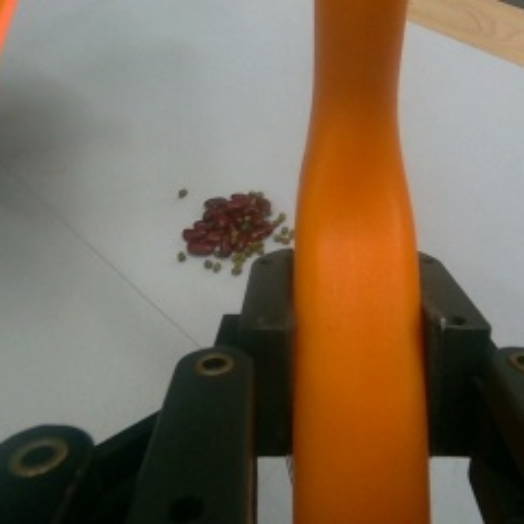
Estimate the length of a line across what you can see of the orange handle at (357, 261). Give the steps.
Real span ≈ 2.2 cm
Edges: (295, 263), (415, 260)
Span in pixels = √((415 - 295)² + (263 - 260)²) = 120 px
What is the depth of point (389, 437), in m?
0.074
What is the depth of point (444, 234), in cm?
27.4
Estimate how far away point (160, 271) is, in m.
0.275
